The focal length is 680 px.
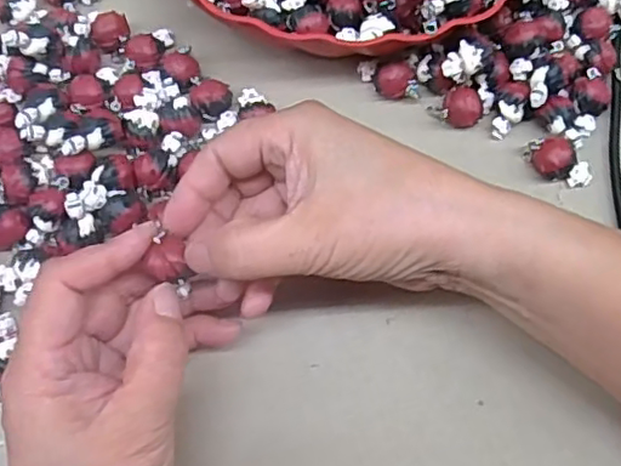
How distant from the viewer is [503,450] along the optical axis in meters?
0.299

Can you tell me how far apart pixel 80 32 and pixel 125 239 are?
0.145m

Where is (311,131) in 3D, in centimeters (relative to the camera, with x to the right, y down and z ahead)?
(0.0, -3.9, 25.3)

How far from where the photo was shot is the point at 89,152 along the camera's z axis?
1.056 ft

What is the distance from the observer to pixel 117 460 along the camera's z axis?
242mm

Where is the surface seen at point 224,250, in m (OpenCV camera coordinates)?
(-0.030, 0.005, 0.243)

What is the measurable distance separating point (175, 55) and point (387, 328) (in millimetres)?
171

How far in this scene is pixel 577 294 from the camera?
0.814ft

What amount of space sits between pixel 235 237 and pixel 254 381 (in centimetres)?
8.9

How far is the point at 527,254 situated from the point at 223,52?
203mm

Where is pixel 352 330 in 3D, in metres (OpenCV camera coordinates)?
(0.019, 0.043, 0.314)

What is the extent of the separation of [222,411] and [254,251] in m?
0.091

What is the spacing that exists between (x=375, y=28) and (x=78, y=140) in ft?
0.490

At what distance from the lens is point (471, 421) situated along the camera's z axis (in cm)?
30.2

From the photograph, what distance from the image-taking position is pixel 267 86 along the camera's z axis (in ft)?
1.190

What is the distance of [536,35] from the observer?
12.82 inches

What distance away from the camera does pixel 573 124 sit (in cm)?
33.7

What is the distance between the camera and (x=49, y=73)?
0.341 m
